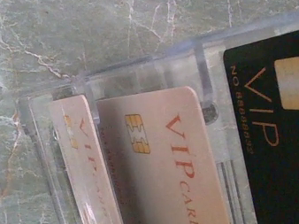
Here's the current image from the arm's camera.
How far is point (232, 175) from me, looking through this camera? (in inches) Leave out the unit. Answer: 5.9
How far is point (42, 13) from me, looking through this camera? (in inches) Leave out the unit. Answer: 5.4
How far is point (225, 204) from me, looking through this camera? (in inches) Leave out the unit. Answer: 3.0
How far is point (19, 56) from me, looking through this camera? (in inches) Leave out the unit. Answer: 5.4
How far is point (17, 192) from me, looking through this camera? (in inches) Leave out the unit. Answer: 5.6
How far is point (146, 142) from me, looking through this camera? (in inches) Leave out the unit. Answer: 3.9
